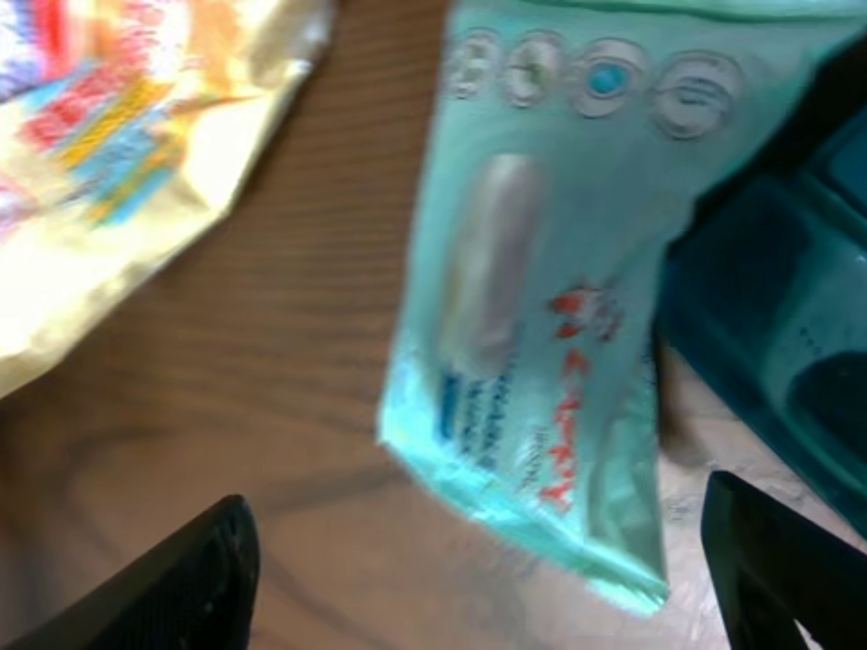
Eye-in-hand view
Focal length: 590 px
Operator: Poking the blue Listerine bottle at x=855, y=309 so it drifts away from the packet at x=96, y=168: right or left side, as the camera sees it?
[A] left
[B] right
Robot: A
Operator: If the image is rotated 180 degrees, which side of the packet at x=96, y=168 does the blue Listerine bottle at x=855, y=309 end up on: left or right?
[A] left
[B] right
Robot: A
Operator: Pulling a blind down over this picture from the top, which disappears first: the blue Listerine bottle at x=855, y=309 or the packet at x=96, y=168?
[A] the packet
[B] the blue Listerine bottle
Robot: A
Operator: In a depth map coloured red for near and blue for far, would the packet at x=96, y=168 be bluer than the blue Listerine bottle at x=855, y=309?
[A] yes
[B] no
Robot: A
